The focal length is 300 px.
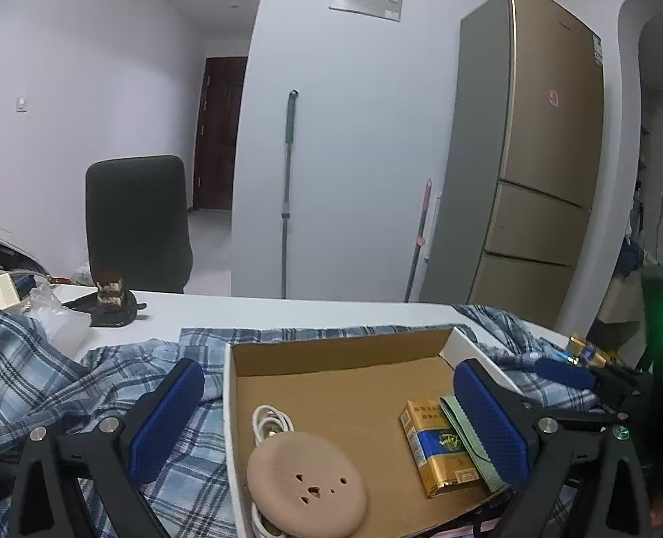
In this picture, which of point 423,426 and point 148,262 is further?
point 148,262

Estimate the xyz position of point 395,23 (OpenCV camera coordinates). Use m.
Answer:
(0.296, -1.131, 1.007)

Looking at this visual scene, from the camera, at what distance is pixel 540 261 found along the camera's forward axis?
3.083 ft

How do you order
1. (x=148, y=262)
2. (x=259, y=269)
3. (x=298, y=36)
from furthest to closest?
(x=259, y=269), (x=298, y=36), (x=148, y=262)

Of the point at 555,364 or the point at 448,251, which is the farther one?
the point at 448,251

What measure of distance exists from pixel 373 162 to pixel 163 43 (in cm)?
264.8

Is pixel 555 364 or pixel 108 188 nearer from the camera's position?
pixel 555 364

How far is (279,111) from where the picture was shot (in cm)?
115.7

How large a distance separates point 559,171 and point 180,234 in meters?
1.390

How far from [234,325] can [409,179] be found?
3.843ft

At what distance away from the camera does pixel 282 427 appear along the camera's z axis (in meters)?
0.204

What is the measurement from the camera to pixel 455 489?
0.528 feet

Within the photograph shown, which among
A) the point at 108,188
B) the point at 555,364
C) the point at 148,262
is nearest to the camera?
the point at 555,364

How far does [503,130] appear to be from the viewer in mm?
800

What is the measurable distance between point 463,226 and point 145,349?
1131 mm

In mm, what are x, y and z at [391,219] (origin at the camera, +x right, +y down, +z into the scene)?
(278, -234, 1371)

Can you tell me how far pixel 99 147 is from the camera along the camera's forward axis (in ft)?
5.227

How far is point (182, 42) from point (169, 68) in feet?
1.460

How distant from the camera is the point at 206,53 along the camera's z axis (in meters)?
3.007

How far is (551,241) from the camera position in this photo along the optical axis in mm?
906

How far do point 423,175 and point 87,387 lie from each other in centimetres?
139.5

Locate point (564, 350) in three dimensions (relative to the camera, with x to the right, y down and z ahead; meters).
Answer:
(0.361, 0.125, 0.347)

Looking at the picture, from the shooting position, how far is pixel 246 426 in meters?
0.206
